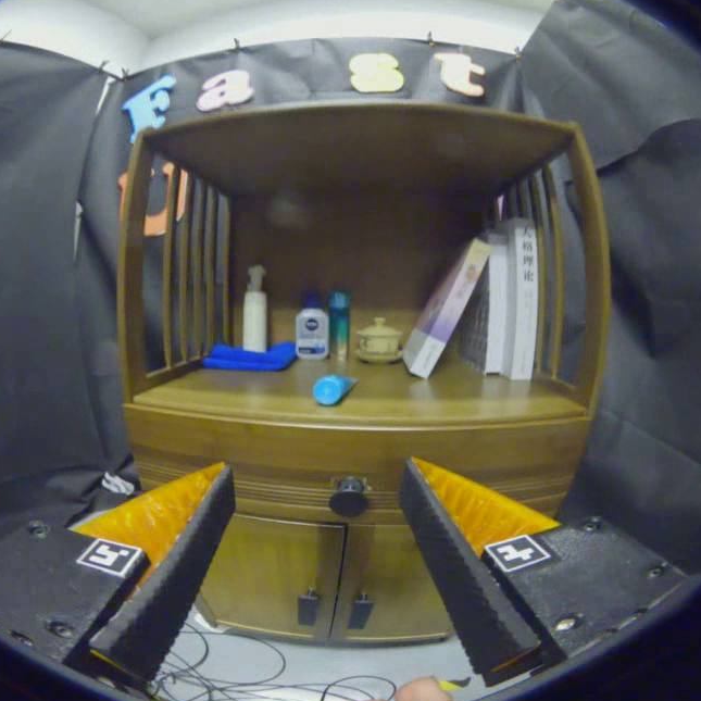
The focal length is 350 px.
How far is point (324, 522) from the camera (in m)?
0.324
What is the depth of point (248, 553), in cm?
33.9
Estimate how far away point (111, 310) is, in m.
1.022
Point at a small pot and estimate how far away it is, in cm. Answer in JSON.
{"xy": [377, 339], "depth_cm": 57.9}
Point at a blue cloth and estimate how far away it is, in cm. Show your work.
Location: (227, 359)
Opposite edges: (203, 360), (295, 355)
Size in pixels = √((295 − 203)² + (360 − 355)²) = 92 px
Real size ≈ 15.4 cm
Distance = focal length × real size / size in pixels = 350 × 15.4 / 92 = 58.6 cm
